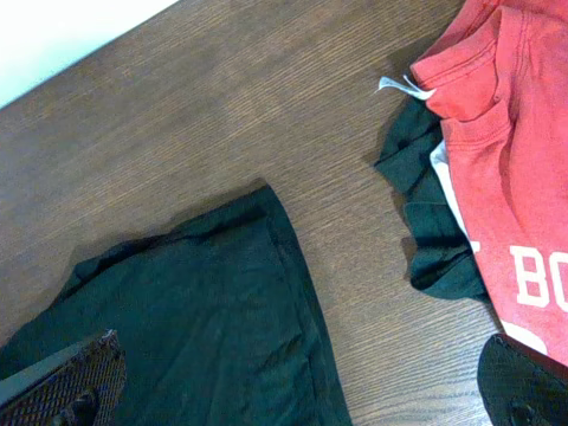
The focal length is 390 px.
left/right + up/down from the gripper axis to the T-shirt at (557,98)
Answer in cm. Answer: In the end effector's frame, pointing the fingers straight at the T-shirt at (557,98) calls for a shift of 18.0 cm to the right and 3.2 cm up.
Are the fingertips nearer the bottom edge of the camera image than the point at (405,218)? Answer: Yes.
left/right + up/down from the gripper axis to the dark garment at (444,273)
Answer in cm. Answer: It's 10.7 cm to the right and 9.0 cm down.
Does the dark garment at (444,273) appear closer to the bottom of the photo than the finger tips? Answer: No.
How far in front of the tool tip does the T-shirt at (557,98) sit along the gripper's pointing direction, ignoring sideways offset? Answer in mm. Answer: 208 mm ahead.
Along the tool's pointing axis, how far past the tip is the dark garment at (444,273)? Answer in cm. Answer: It's 17.2 cm.
